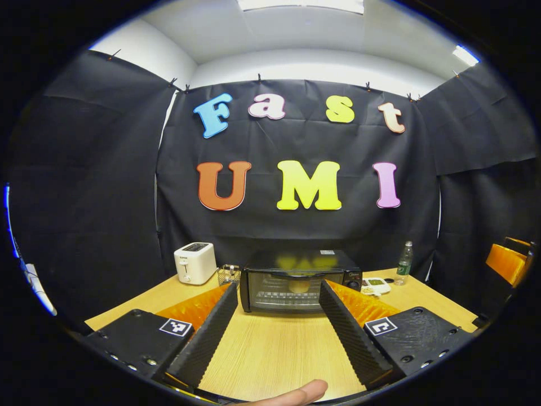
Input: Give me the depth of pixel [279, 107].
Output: 89.7 cm
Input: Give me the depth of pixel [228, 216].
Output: 88.8 cm
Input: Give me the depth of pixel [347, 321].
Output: 7.3 cm
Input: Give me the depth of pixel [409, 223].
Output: 77.8 cm
